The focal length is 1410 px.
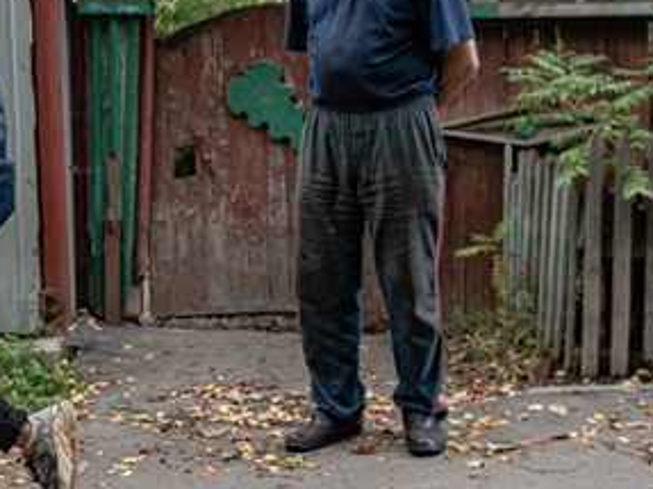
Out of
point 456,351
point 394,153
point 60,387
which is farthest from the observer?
point 456,351

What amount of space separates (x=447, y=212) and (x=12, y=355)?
278 cm

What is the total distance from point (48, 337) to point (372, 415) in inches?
82.0

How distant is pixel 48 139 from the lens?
23.2 feet

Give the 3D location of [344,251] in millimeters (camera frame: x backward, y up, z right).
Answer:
(-5198, -24, 64)

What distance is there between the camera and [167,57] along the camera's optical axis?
26.4ft

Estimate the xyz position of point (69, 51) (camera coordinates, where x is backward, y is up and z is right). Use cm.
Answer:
(-776, 108, -144)

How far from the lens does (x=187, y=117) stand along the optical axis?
26.5 feet

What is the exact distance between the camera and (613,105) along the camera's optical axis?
6.72 metres

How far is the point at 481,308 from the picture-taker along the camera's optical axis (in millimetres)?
8093

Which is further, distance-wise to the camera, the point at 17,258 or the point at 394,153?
the point at 17,258

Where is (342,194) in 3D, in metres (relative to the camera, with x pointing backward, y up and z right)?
(-5.14, 0.18, 0.06)

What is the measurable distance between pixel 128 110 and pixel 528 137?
2257 mm

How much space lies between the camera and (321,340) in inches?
205

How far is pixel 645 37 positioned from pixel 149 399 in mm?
3811

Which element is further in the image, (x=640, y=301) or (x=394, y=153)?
(x=640, y=301)

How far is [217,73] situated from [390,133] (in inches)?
129

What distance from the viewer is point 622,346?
249 inches

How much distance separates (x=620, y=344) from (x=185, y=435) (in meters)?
2.01

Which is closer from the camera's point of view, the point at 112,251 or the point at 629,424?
the point at 629,424

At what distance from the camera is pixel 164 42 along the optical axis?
805 cm

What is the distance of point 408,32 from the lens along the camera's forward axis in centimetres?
495

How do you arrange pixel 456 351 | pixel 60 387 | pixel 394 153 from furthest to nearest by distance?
pixel 456 351 → pixel 60 387 → pixel 394 153
